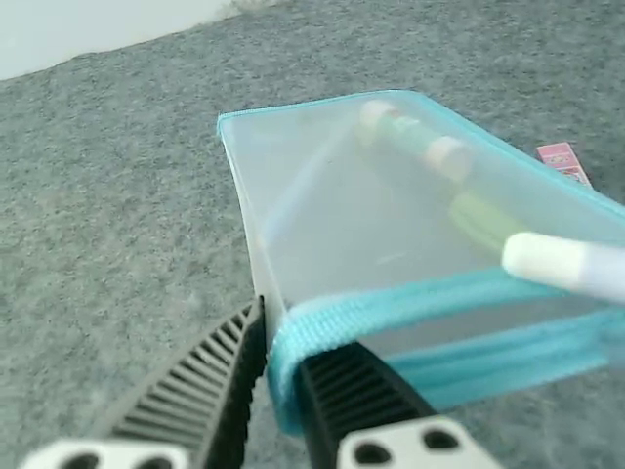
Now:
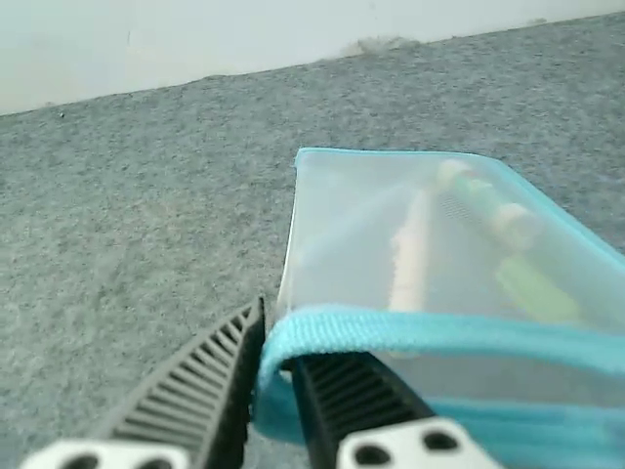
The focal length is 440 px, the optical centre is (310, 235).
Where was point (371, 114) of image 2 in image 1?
[253, 77]
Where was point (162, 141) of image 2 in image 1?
[32, 133]
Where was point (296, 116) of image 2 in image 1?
[176, 88]
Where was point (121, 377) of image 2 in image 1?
[14, 392]
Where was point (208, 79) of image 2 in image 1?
[77, 59]
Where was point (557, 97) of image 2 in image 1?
[429, 39]
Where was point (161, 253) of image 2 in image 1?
[43, 255]
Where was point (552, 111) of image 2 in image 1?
[426, 54]
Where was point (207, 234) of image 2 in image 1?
[92, 227]
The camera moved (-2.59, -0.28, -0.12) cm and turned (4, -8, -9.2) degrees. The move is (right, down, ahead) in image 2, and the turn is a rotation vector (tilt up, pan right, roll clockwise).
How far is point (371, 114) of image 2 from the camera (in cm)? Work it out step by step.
In image 1: (253, 77)
Lens distortion: small
Without the rotation = (253, 77) rotated by (-4, 8, 9.2) degrees = (338, 109)
Parallax in x = 338 − 371 = -33 px
Pixels from centre = 338 − 310 = 28 px
Depth = (focal length × move right − pixels from centre × move ahead) / parallax = (440 × (-2.59) − 28 × (-0.12)) / (-33) = (-1139.6 − (-3.36)) / (-33) = -1136.24 / (-33) = 34.4 cm
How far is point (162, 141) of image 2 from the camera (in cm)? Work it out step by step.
In image 1: (32, 133)
Lens distortion: small
Without the rotation = (32, 133) rotated by (-4, 8, 9.2) degrees = (130, 136)
Parallax in x = 130 − 162 = -32 px
Pixels from centre = 130 − 310 = -180 px
Depth = (focal length × move right − pixels from centre × move ahead) / parallax = (440 × (-2.59) − (-180) × (-0.12)) / (-32) = (-1139.6 − 21.6) / (-32) = -1161.2 / (-32) = 36.3 cm
